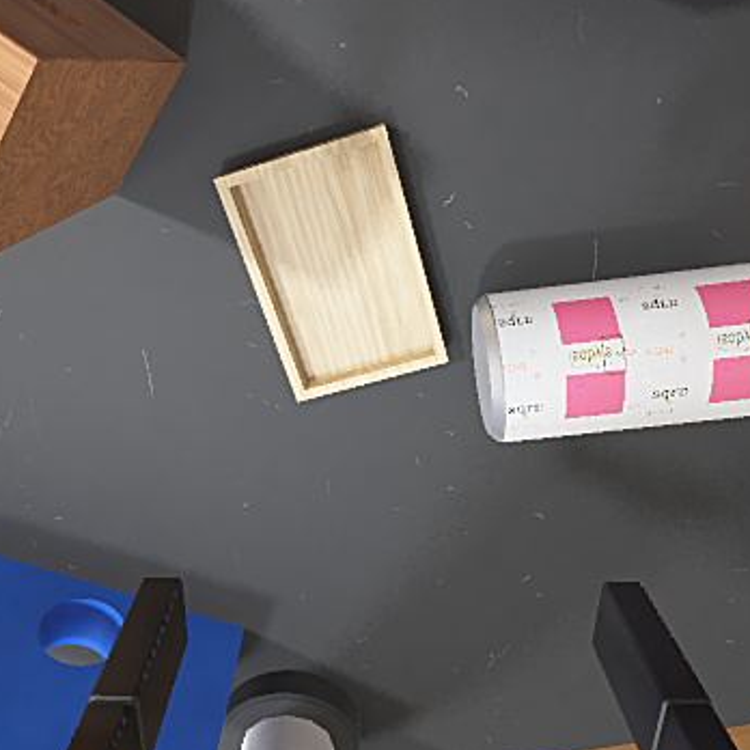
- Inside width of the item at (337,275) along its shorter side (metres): 0.066
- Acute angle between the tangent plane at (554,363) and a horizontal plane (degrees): 23
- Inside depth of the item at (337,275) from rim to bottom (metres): 0.009
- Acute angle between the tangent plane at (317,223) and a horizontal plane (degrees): 0
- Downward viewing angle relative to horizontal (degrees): 66
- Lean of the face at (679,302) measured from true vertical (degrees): 32
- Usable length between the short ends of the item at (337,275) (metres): 0.100
